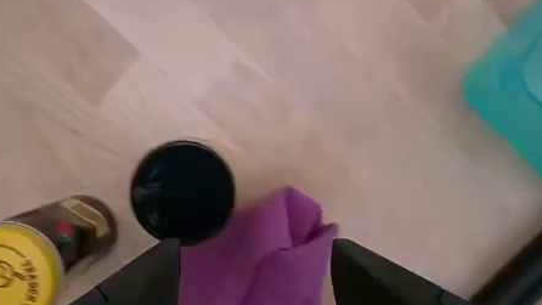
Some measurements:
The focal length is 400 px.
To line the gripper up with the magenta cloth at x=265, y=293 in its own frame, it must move 3 inches down.
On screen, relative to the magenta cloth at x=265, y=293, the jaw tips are higher.
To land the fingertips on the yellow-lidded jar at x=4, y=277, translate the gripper 4 inches to the left, 2 inches down and 2 inches forward.
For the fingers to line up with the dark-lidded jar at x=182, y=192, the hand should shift 1 inch to the left.
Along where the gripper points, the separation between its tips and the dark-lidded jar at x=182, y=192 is 2 inches.
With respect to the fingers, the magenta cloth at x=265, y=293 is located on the right.
